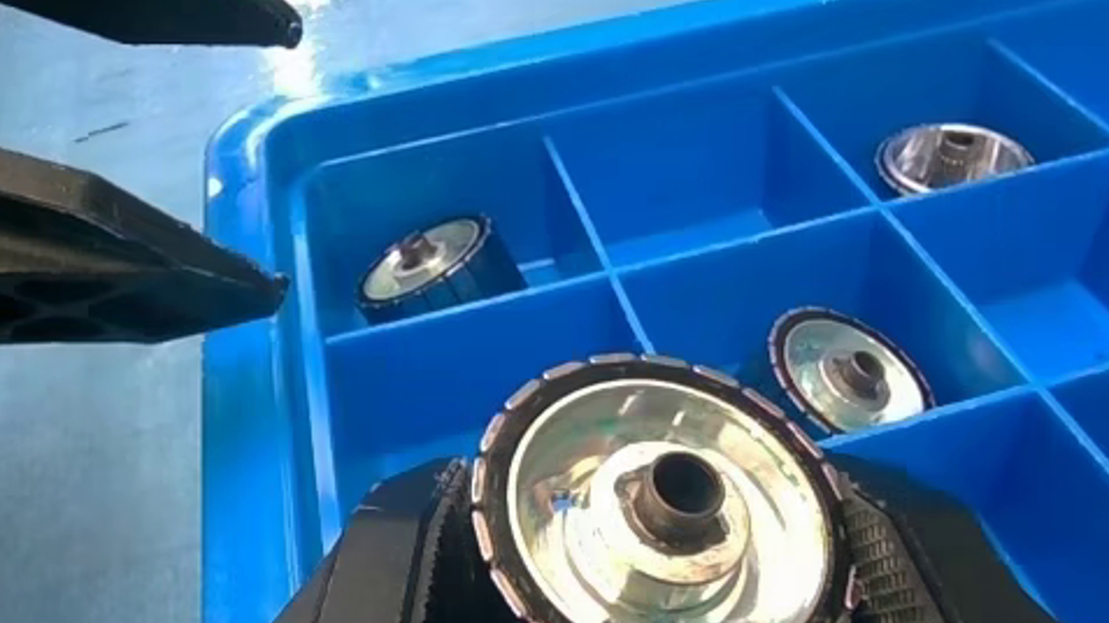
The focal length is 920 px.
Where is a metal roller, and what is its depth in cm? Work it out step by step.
Pixel: (661, 570)
Edges: (474, 560), (852, 577)
Span in the image = sqrt((852 - 474)^2 + (577 - 560)^2) = 378 px
True span: about 3.4 cm
Depth = focal length * true span / span in the image = 920 * 3.4 / 378 = 8.3 cm
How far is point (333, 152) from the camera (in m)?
0.201
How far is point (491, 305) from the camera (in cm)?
17.8
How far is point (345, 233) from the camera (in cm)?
21.2
